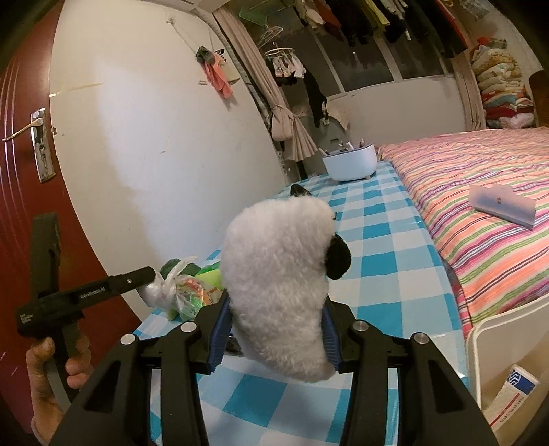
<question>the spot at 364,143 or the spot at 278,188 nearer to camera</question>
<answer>The spot at 364,143</answer>
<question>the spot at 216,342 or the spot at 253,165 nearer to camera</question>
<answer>The spot at 216,342</answer>
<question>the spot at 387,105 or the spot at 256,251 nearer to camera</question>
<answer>The spot at 256,251</answer>
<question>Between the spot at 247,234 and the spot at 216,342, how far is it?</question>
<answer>About 1.9 inches</answer>
